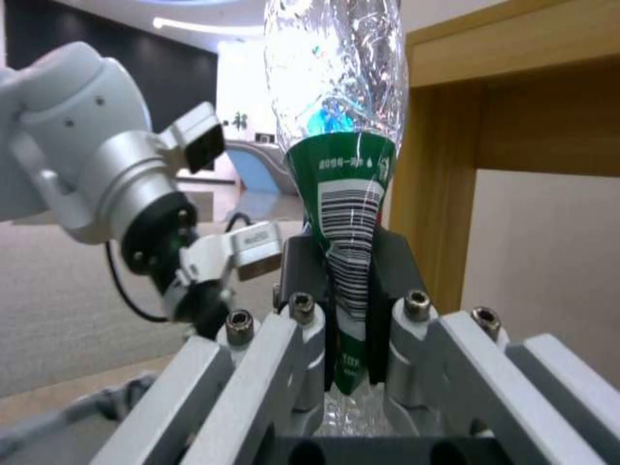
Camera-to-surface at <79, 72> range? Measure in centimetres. 24.0 cm from the camera.
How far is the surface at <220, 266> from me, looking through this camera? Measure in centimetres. That's 23.8 cm.
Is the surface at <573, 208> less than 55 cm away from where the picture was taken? No
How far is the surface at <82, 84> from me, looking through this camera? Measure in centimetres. 24.0 cm.
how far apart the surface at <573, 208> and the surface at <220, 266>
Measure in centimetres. I get 129.1 cm.
